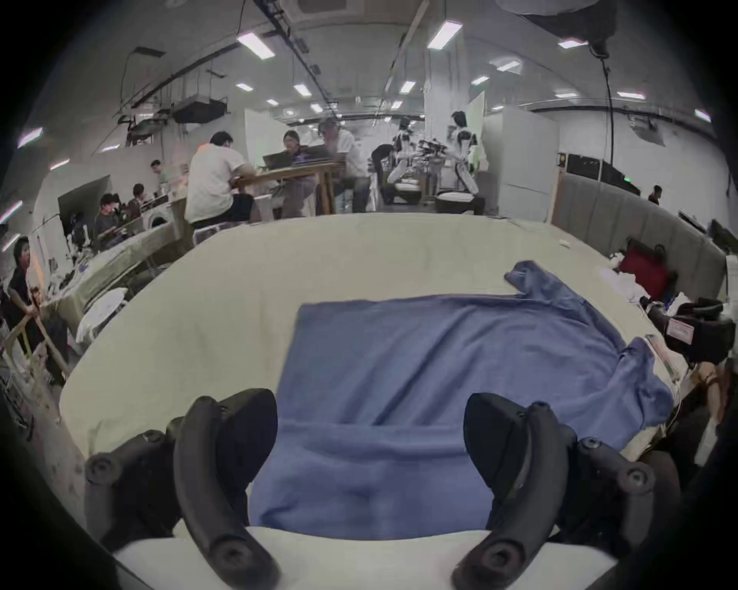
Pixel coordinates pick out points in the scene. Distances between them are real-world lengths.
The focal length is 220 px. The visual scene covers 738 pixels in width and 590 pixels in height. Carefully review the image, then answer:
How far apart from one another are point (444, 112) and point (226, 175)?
5.533m

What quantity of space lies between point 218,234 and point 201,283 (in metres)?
0.621

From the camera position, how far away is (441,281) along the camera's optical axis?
1.515 feet

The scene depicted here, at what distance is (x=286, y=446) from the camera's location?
0.185 meters

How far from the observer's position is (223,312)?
38.9 centimetres

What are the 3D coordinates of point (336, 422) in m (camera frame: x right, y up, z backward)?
(-0.036, -0.140, -0.214)

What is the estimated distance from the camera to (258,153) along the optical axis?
5.208 m

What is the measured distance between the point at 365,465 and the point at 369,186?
237.5 centimetres

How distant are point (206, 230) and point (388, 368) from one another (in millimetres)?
1707

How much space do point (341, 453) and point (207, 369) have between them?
0.804 ft

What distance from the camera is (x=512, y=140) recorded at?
6.787ft

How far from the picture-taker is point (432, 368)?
27.3 centimetres

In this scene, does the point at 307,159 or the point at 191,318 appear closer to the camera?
the point at 191,318

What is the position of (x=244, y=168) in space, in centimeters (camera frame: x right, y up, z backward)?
(-99.7, 101.4, -137.1)

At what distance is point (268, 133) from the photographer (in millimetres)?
5374

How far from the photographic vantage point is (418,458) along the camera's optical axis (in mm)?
173

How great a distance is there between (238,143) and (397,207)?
538.2 cm

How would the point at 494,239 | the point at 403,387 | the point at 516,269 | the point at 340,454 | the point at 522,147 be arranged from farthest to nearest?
the point at 522,147
the point at 494,239
the point at 516,269
the point at 403,387
the point at 340,454

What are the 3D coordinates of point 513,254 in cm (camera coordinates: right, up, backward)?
(45.7, 13.1, -59.2)

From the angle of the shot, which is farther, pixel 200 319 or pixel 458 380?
pixel 200 319

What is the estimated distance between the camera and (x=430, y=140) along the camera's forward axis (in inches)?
86.97

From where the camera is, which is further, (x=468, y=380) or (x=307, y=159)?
(x=307, y=159)

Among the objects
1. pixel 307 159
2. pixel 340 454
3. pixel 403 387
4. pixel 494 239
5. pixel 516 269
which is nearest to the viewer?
pixel 340 454
